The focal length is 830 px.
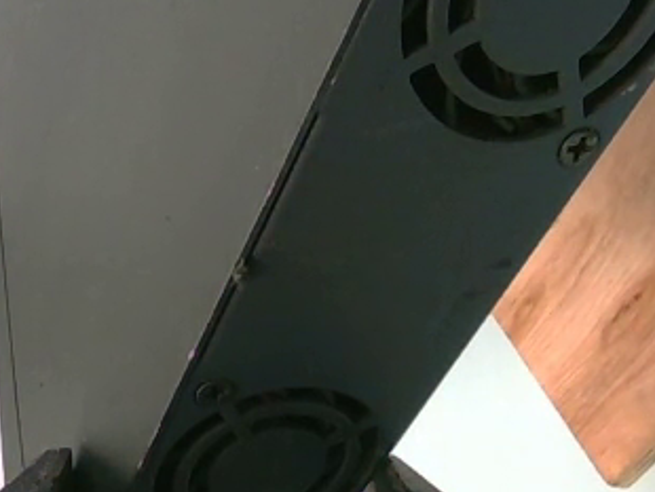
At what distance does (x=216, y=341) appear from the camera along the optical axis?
107 millimetres

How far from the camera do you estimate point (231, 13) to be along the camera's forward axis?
115 millimetres

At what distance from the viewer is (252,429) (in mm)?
119

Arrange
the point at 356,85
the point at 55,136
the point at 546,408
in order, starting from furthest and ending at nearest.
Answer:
the point at 546,408
the point at 55,136
the point at 356,85

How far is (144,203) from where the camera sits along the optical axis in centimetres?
13.4

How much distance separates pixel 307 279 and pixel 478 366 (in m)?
0.423

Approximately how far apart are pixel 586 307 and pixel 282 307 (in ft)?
1.183

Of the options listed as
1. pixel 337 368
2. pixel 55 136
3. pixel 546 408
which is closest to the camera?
pixel 337 368

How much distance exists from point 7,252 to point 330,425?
143mm

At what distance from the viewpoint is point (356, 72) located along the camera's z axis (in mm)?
91

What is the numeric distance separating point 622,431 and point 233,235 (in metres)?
0.350

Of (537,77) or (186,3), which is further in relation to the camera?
(186,3)

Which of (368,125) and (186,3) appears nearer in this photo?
(368,125)

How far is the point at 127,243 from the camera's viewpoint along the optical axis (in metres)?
0.137

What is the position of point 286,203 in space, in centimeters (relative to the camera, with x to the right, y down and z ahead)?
(-0.5, -0.5, 9.8)

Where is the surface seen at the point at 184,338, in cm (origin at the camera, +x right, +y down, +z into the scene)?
(-1.9, 1.3, 11.0)

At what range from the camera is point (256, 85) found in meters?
0.104

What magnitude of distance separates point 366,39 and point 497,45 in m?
0.016

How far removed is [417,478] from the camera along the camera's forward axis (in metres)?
0.124

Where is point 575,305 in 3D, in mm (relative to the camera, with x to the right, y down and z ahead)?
(128, 32, 445)

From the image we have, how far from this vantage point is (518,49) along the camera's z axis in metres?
0.097
